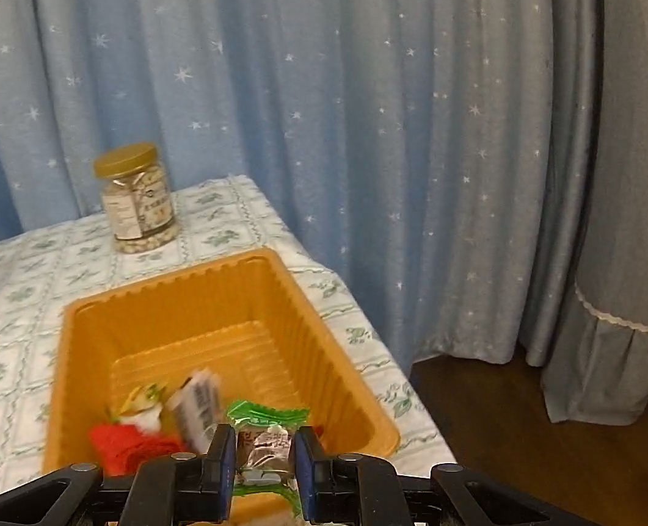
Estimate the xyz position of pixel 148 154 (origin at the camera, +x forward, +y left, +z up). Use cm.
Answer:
(57.9, 23.2, 15.3)

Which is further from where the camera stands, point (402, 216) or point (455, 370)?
point (455, 370)

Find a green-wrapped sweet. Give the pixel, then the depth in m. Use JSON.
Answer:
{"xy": [266, 443], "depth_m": 0.124}

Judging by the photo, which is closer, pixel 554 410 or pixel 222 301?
pixel 222 301

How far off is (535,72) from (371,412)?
3.402 feet

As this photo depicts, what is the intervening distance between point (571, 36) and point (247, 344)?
1.08 metres

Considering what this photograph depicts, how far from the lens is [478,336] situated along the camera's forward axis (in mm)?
1389

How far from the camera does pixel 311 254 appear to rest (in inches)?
43.07

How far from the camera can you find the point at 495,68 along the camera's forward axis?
101.6cm

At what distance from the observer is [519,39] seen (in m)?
0.96

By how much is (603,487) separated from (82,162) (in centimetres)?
149.4

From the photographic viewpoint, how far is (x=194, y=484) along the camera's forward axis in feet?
0.27

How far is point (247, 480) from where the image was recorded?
11.9cm

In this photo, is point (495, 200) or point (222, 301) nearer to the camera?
point (222, 301)

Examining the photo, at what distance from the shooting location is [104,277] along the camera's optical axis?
21.80 inches

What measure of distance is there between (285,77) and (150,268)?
53.1 centimetres

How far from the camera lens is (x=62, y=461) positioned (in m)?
0.23

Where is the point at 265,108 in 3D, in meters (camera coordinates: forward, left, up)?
(0.906, 0.113, 0.321)
